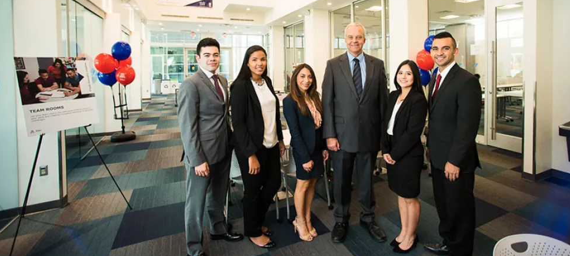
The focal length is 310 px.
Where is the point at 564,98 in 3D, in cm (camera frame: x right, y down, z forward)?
(361, -38, 381)

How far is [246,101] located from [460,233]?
1.74m

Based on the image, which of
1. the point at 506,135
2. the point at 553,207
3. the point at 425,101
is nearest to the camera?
the point at 425,101

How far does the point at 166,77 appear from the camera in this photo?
1910 cm

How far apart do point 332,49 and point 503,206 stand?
7.23 meters

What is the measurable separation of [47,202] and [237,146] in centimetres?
255

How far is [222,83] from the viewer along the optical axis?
2495 millimetres

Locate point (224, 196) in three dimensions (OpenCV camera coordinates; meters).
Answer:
(-0.50, 0.58, 2.69)

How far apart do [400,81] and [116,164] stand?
4756 mm

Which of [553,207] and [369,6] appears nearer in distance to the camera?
[553,207]

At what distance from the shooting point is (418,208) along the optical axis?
2.34 metres

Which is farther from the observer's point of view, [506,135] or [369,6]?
[369,6]

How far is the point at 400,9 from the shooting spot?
555 cm

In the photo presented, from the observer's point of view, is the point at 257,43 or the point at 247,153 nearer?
the point at 247,153

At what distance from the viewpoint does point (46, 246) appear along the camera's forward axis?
2.80 metres

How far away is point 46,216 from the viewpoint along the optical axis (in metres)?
3.39

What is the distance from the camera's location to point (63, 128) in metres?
2.97

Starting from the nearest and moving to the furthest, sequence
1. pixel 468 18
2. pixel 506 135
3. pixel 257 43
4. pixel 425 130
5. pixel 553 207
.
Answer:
pixel 553 207, pixel 425 130, pixel 506 135, pixel 468 18, pixel 257 43

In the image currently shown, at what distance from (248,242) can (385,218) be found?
134cm

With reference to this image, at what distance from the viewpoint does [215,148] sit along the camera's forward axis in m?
2.34

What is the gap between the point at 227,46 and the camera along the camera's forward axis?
18.0 m

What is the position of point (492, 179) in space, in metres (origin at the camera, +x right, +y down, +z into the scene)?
(2.74, 0.69, 3.97)

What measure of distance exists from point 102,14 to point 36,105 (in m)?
4.70
